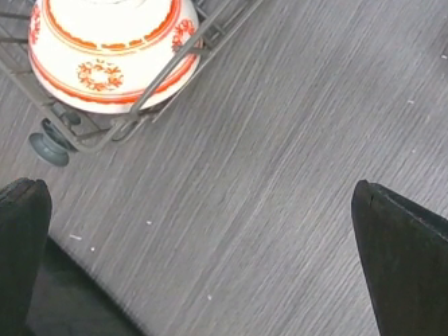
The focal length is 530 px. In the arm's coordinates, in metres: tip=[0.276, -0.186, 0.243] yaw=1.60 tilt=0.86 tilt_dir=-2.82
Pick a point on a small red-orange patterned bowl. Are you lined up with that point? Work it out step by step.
Small red-orange patterned bowl: pixel (114, 30)
Spot straight below the gripper: (304, 133)
Offset right in the image ≈ -0.095 m
Offset up in the image ≈ 0.063 m
Image right, in the arm's axes = (cos(yaw), sin(yaw)) = (cos(1.60), sin(1.60)) = (-0.029, 1.000)
Image up, in the arm's axes = (-sin(yaw), cos(yaw)) = (-1.000, -0.029)
Move = offset right × image right + offset up × image up = -0.095 × (-0.029, 1.000) + 0.063 × (-1.000, -0.029) = (-0.060, -0.097) m
New position = tip + move = (0.276, -0.186) + (-0.060, -0.097) = (0.216, -0.283) m
Distance to move = √((-0.060)² + (-0.097)²) = 0.114 m
Lined up (within 0.02 m)? 0.114 ≥ 0.02, so no
